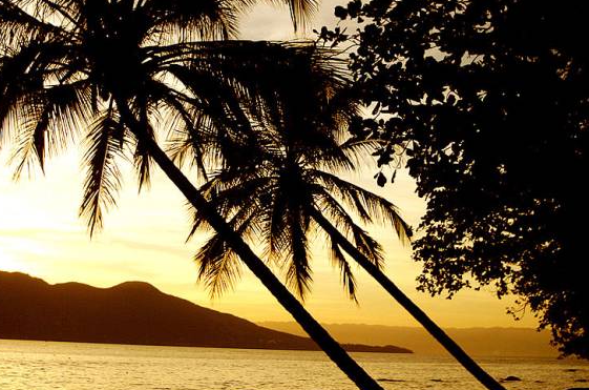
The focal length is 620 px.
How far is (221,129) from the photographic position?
952 cm

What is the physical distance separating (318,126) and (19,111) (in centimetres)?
525

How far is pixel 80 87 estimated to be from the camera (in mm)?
9459

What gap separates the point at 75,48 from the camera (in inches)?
335

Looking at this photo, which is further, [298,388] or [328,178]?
[298,388]

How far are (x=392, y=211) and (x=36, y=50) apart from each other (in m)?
10.4

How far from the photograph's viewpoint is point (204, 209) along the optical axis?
26.0 feet

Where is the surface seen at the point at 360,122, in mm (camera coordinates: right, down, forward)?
(652, -719, 6101)

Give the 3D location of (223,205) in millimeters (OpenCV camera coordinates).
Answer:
(-1690, 235, 14716)

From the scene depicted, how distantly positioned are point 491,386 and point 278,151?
6784mm

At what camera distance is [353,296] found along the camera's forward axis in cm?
1621

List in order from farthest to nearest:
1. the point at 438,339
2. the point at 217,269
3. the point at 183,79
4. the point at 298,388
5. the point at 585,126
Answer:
the point at 298,388
the point at 217,269
the point at 438,339
the point at 183,79
the point at 585,126

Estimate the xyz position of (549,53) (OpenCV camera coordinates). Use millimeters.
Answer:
(2367, -1318, 5710)

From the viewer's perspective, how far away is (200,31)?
374 inches

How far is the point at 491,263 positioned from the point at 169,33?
8.49m

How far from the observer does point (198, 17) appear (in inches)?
358

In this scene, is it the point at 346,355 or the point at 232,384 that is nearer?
the point at 346,355

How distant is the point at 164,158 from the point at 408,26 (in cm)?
395

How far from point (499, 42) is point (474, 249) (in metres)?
8.32

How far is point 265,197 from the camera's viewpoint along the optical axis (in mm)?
15387

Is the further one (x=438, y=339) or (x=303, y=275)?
(x=303, y=275)

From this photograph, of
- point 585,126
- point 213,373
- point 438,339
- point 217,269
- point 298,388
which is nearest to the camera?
point 585,126

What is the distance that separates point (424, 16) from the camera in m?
5.87
